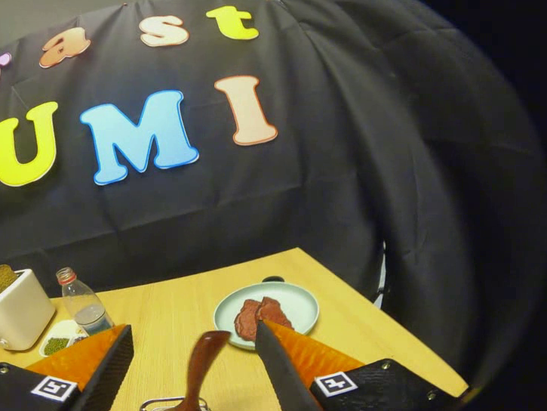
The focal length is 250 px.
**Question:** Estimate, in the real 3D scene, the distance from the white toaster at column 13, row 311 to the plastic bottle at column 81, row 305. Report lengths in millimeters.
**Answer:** 251 mm.

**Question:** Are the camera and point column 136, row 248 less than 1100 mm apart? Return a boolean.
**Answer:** True

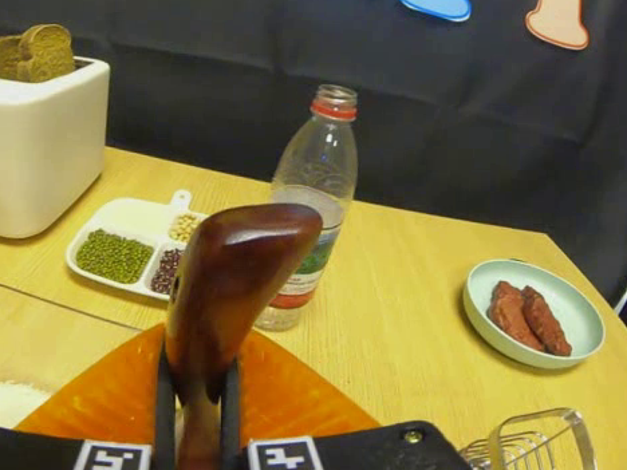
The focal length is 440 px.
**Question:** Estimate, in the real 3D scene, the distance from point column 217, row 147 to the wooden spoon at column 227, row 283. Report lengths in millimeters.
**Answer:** 655 mm.

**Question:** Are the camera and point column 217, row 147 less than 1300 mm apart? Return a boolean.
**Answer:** True

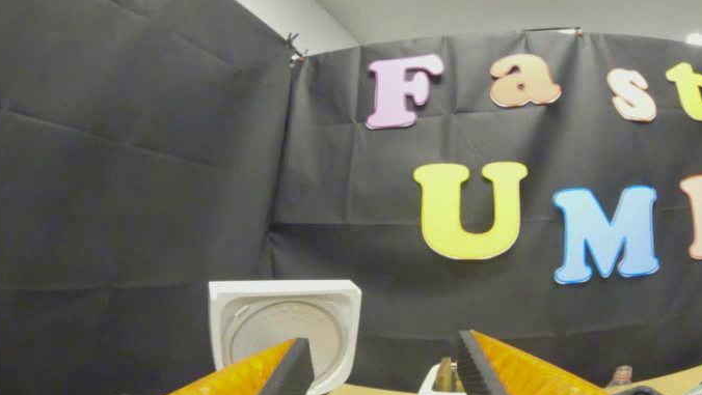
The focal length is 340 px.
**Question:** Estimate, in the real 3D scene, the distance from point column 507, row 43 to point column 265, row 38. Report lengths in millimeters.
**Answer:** 1004 mm.

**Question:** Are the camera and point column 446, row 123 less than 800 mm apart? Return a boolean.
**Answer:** False

